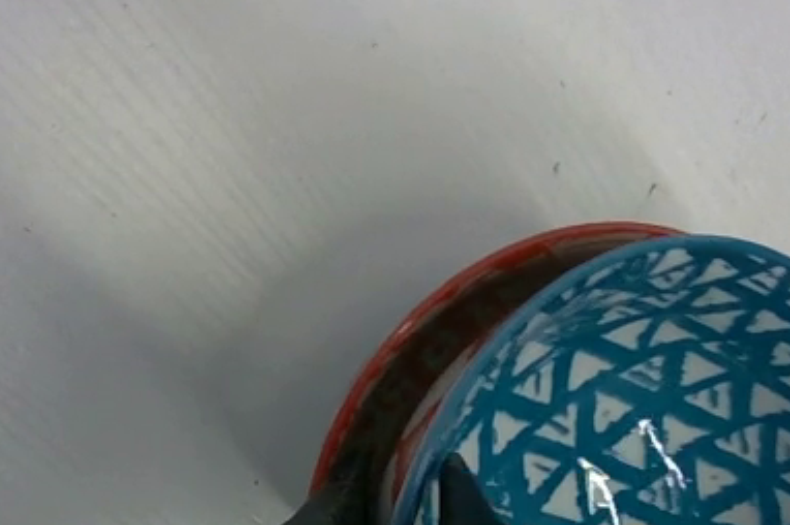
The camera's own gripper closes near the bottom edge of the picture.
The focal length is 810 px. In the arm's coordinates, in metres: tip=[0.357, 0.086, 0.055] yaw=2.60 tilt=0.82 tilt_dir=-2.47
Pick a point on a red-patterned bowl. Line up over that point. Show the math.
Red-patterned bowl: pixel (402, 383)
Going straight down, the gripper lands at: (334, 468)
Gap right in the picture ≈ 0.004 m
Gap up in the picture ≈ 0.024 m
Picture right, in the arm's axes = (cos(yaw), sin(yaw)) = (cos(2.60), sin(2.60)) = (-0.857, 0.516)
Picture up, in the arm's axes = (-sin(yaw), cos(yaw)) = (-0.516, -0.857)
Move = gap right × picture right + gap up × picture up = 0.004 × (-0.857, 0.516) + 0.024 × (-0.516, -0.857) = (-0.016, -0.019) m
New position = tip + move = (0.357, 0.086) + (-0.016, -0.019) = (0.341, 0.067) m
Length of the move = √((-0.016)² + (-0.019)²) = 0.025 m
Lined up before the move (within 0.02 m)? 0.025 ≥ 0.02, so no
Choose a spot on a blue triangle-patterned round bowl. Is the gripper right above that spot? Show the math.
Blue triangle-patterned round bowl: pixel (687, 420)
Going straight down, the gripper lands at: (334, 468)
Gap right in the picture ≈ 0.068 m
Gap up in the picture ≈ 0.014 m
Picture right, in the arm's axes = (cos(yaw), sin(yaw)) = (cos(2.60), sin(2.60)) = (-0.857, 0.516)
Picture up, in the arm's axes = (-sin(yaw), cos(yaw)) = (-0.516, -0.857)
Move = gap right × picture right + gap up × picture up = 0.068 × (-0.857, 0.516) + 0.014 × (-0.516, -0.857) = (-0.066, 0.023) m
New position = tip + move = (0.357, 0.086) + (-0.066, 0.023) = (0.291, 0.109) m
Length of the move = √((-0.066)² + 0.023²) = 0.070 m
Lined up (within 0.02 m)? 0.070 ≥ 0.02, so no
